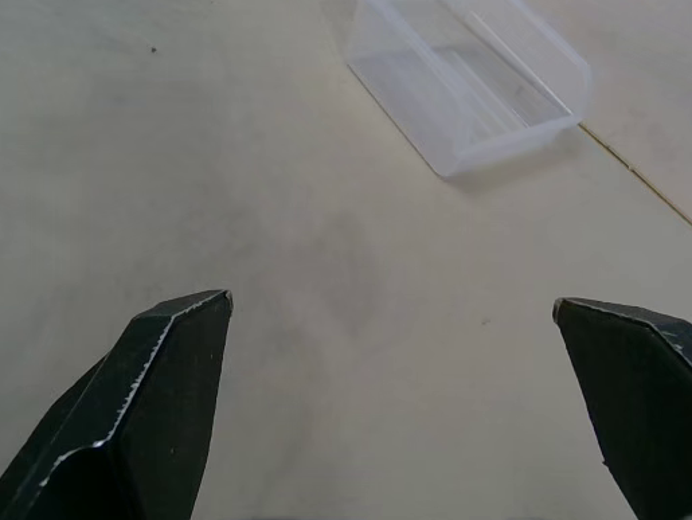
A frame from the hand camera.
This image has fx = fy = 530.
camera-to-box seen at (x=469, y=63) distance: 12.1 inches
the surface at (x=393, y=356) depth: 7.3 inches
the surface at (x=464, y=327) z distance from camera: 7.9 inches
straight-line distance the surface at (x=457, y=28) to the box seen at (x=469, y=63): 0.9 inches
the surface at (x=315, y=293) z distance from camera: 7.5 inches
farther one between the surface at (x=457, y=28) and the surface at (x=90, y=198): the surface at (x=457, y=28)
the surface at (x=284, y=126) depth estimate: 9.3 inches
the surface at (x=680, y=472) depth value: 2.7 inches
